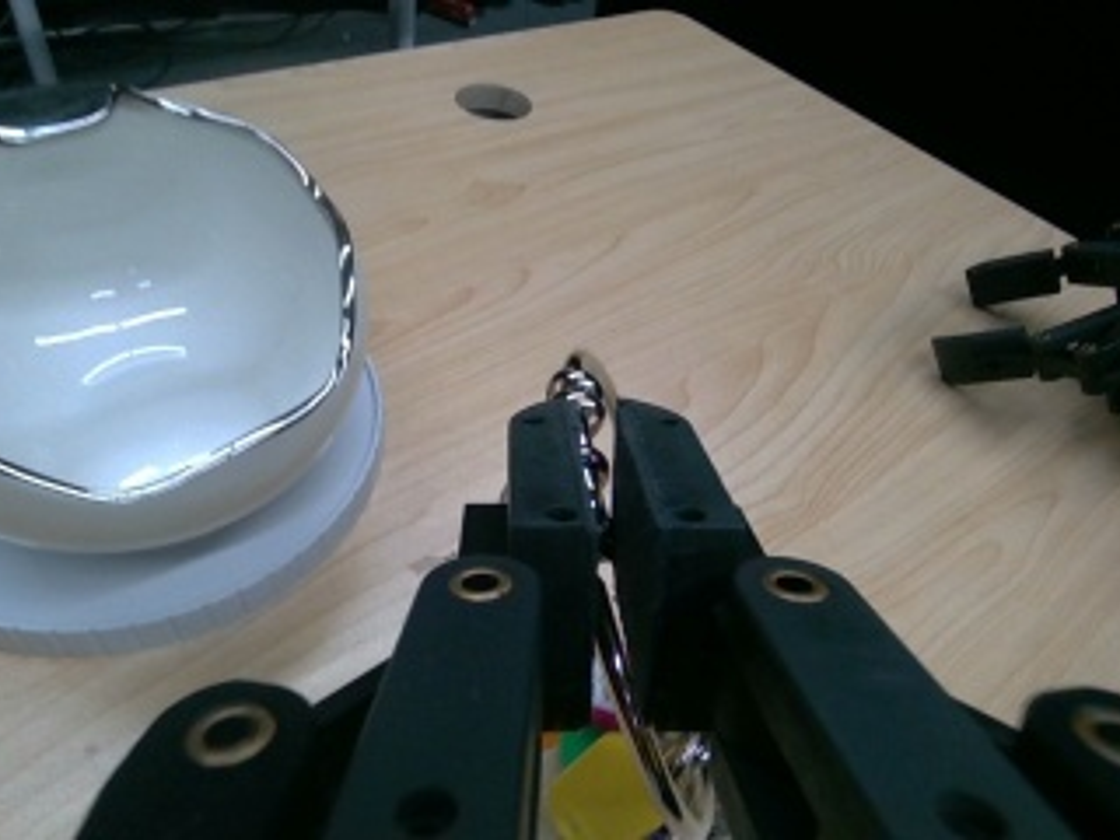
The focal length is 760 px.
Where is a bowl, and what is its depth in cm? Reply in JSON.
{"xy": [82, 313], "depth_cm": 25.9}
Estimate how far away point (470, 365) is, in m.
0.324
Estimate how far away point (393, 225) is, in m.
0.383
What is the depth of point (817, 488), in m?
0.307
